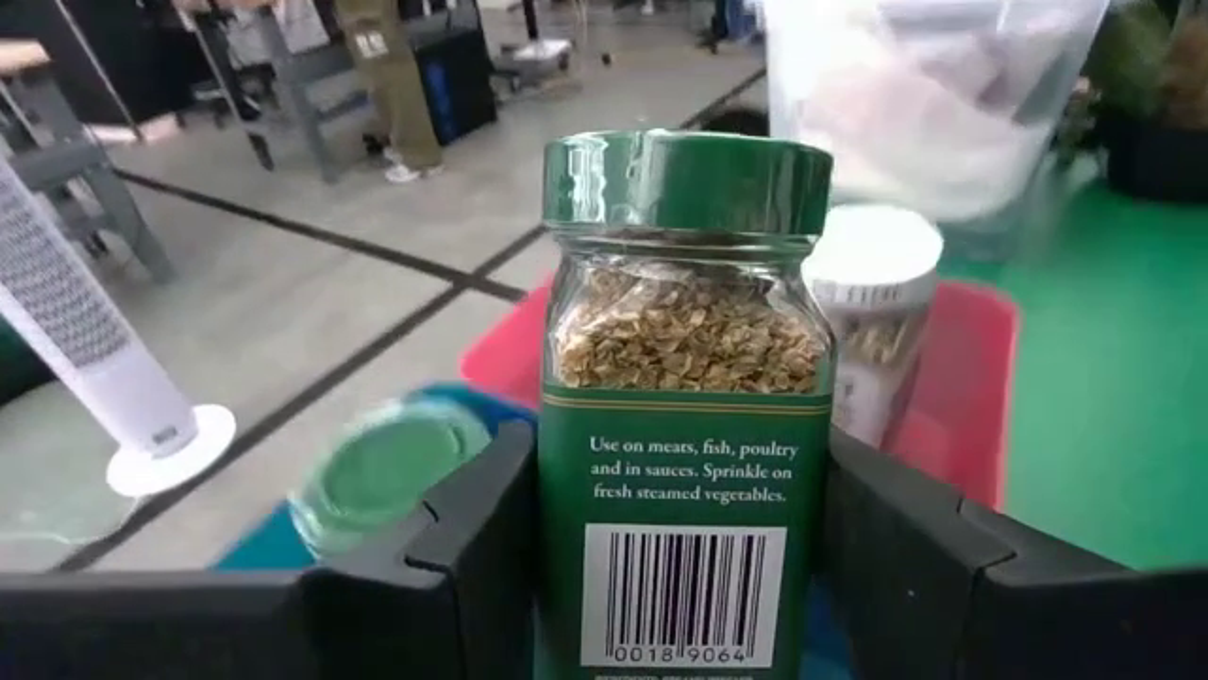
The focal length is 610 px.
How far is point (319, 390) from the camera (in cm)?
191.1
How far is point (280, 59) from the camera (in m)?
3.205
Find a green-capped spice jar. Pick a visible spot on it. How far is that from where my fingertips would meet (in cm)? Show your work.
Where the fingertips would meet: at (666, 454), depth ≈ 11.0 cm
Green-capped spice jar: at (686, 386), depth ≈ 7.9 cm
Ahead = object depth − fingertip depth = 7.9 − 11.0 = -3.1 cm
Right of the fingertips ≈ 0.0 cm
Down from the fingertips ≈ -1.4 cm
Straight-line distance = √(ahead² + right² + down²) = √((-3.1)² + 0.0² + (-1.4)²) = 3.4 cm
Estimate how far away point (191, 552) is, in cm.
144.0
